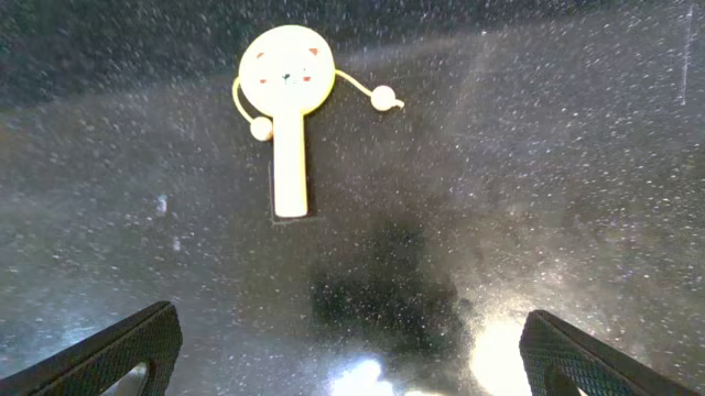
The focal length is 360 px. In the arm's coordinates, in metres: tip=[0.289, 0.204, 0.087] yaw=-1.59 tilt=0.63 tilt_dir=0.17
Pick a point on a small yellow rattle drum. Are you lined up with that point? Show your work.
Small yellow rattle drum: pixel (289, 105)
Going straight down, the gripper lands at: (372, 283)
Gap right in the picture ≈ -0.042 m
Gap up in the picture ≈ 0.084 m
Picture right, in the arm's axes = (cos(yaw), sin(yaw)) = (cos(-1.59), sin(-1.59)) = (-0.019, -1.000)
Picture up, in the arm's axes = (-sin(yaw), cos(yaw)) = (1.000, -0.019)
Move = gap right * picture right + gap up * picture up = -0.042 * (-0.019, -1.000) + 0.084 * (1.000, -0.019) = (0.085, 0.040) m
Target = tip + move = (0.289, 0.204) + (0.085, 0.040) = (0.374, 0.244) m
Length of the move = sqrt(0.085^2 + 0.040^2) = 0.094 m
Lined up (within 0.02 m)? 0.094 >= 0.02, so no
